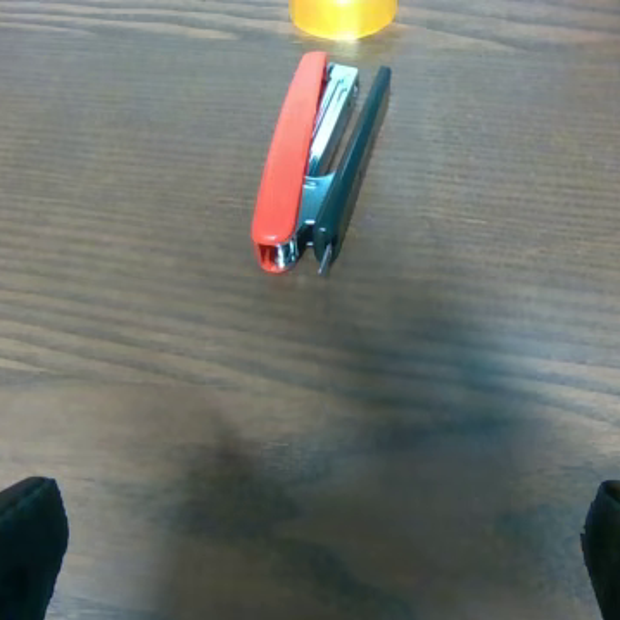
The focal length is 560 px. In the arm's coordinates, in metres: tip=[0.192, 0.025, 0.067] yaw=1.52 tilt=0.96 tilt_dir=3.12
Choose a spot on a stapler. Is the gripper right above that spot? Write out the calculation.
Stapler: pixel (306, 196)
Spot straight below the gripper: (329, 556)
Error right in the picture ~ -0.007 m
Error up in the picture ~ 0.119 m
Picture right, in the arm's axes = (cos(yaw), sin(yaw)) = (cos(1.52), sin(1.52)) = (0.051, 0.999)
Picture up, in the arm's axes = (-sin(yaw), cos(yaw)) = (-0.999, 0.051)
Move = error right * picture right + error up * picture up = -0.007 * (0.051, 0.999) + 0.119 * (-0.999, 0.051) = (-0.119, -0.001) m
New position = tip + move = (0.192, 0.025) + (-0.119, -0.001) = (0.073, 0.024) m
Distance to move = sqrt((-0.119)**2 + (-0.001)**2) = 0.119 m
Lined up (within 0.02 m)? 0.119 >= 0.02, so no
